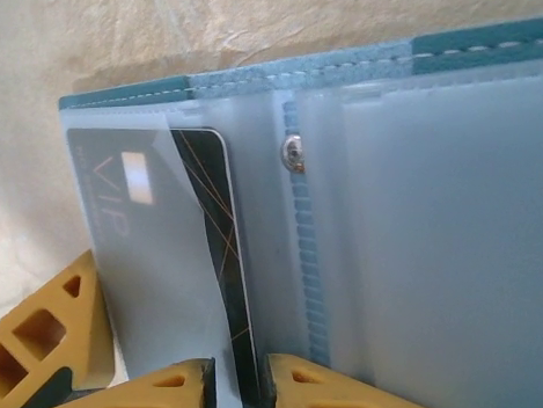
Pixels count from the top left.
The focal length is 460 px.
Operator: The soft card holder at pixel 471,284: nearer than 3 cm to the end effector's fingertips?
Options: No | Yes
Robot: No
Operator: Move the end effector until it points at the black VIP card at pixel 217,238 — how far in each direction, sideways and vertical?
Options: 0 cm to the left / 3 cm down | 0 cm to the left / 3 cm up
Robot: 0 cm to the left / 3 cm up
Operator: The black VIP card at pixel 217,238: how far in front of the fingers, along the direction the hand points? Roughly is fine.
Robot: 1 cm
